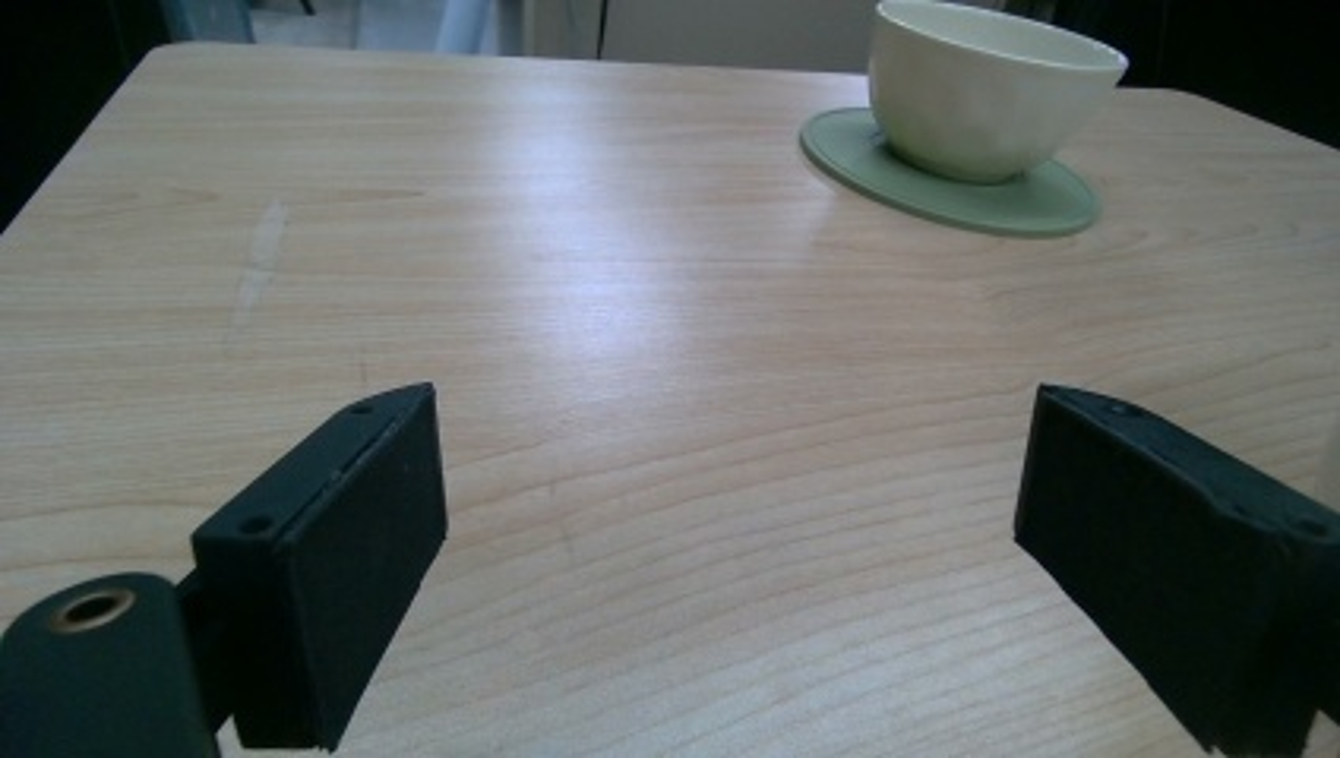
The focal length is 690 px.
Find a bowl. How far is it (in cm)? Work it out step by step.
Position in the image: (987, 83)
Endpoints: (872, 69), (1083, 122)
Apparent size = √((1083 - 872)² + (122 - 69)²) = 218 px
Real size ≈ 10.2 cm
Distance from the camera = focal length · real size / apparent size = 690 · 10.2 / 218 = 32.3 cm
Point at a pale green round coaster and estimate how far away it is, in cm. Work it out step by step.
Position in the image: (1044, 203)
Endpoints: (800, 136), (1095, 219)
Apparent size = √((1095 - 800)² + (219 - 136)²) = 306 px
Real size ≈ 15.4 cm
Distance from the camera = focal length · real size / apparent size = 690 · 15.4 / 306 = 34.7 cm
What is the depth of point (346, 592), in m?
0.067
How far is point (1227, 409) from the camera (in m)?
0.233
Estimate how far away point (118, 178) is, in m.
0.253
